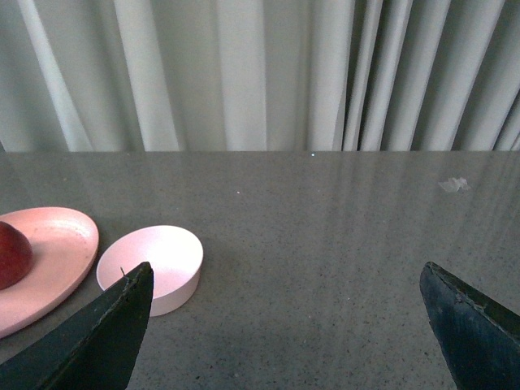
Q: If I wanted my jaws lined up with the plate at column 172, row 249, how far would I slide sideways? Use centimetres.
A: 12.5 centimetres to the left
Q: How should I move, left or right, to get my gripper in line with the apple?
A: Left
Q: Would the plate at column 172, row 249 remain out ahead of the end effector after it moves 60 centimetres forward?
A: No
Q: How far forward along the approach axis does the apple sit relative to the gripper's fingertips? Use centimetres.
A: 23.5 centimetres
